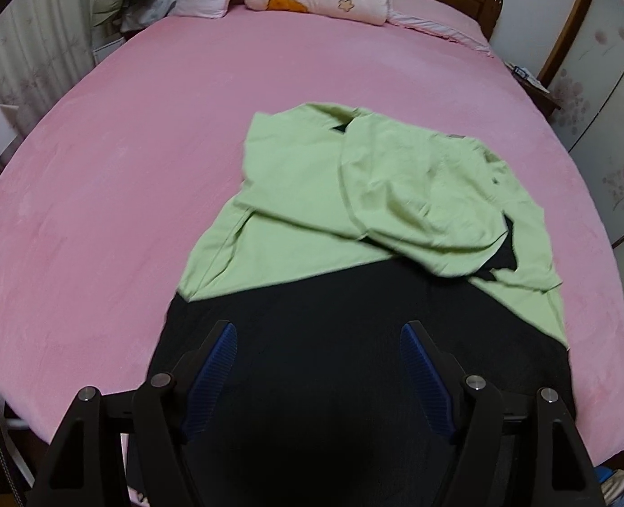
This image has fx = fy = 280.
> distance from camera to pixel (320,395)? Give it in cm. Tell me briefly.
25 cm, roughly.
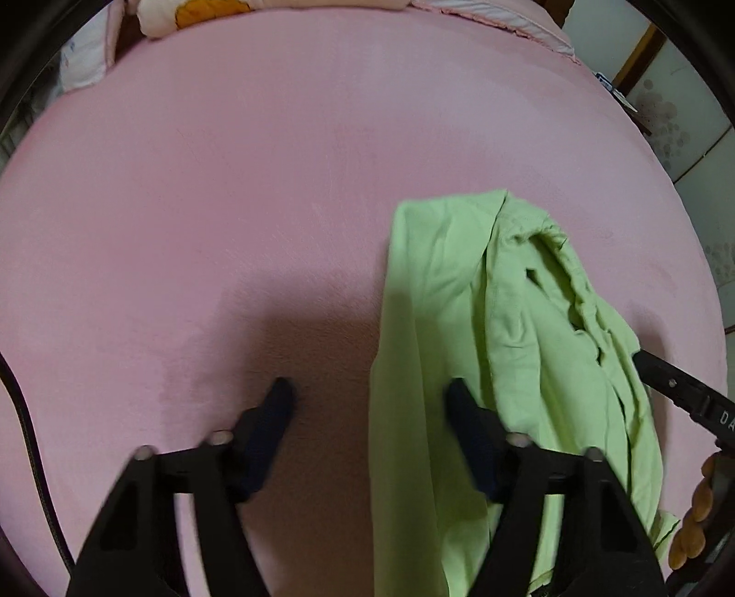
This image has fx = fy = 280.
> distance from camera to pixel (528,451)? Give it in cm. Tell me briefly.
7 cm, roughly.
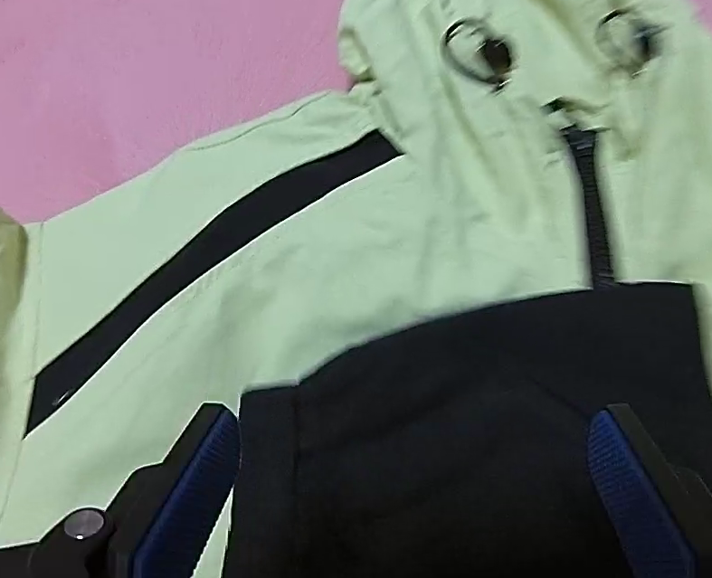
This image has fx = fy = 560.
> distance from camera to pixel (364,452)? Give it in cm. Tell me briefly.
17 cm, roughly.
